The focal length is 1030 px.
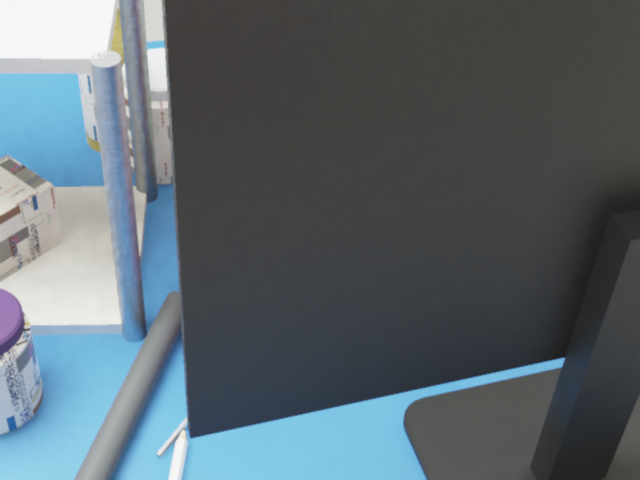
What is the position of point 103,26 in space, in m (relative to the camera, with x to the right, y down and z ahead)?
(-0.160, -0.158, 0.760)

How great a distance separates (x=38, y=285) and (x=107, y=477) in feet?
0.75

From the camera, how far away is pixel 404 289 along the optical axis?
0.64 m

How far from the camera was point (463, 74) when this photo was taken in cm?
53.4

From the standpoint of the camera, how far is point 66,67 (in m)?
0.73

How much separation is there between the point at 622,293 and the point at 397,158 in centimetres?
19.9

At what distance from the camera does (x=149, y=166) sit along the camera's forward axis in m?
1.03

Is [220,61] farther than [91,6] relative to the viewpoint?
No

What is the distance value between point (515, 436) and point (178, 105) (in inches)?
18.88

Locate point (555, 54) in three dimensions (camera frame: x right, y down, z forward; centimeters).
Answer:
(12.5, -9.8, 54.4)

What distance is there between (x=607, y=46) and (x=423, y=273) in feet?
0.57

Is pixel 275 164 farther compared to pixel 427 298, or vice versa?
pixel 427 298

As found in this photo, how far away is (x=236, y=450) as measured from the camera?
2.743 feet

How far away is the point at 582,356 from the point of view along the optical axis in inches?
27.97

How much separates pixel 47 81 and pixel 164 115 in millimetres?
265

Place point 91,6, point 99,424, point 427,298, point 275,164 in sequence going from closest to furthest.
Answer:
point 275,164 < point 427,298 < point 91,6 < point 99,424

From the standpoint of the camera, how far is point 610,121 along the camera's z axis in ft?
1.94

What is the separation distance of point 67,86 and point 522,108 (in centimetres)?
76.6

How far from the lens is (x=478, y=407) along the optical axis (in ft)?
2.85

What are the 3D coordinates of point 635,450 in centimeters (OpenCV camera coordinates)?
(25.9, 17.3, 84.4)

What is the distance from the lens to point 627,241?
24.82 inches

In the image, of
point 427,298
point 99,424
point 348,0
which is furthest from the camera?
point 99,424
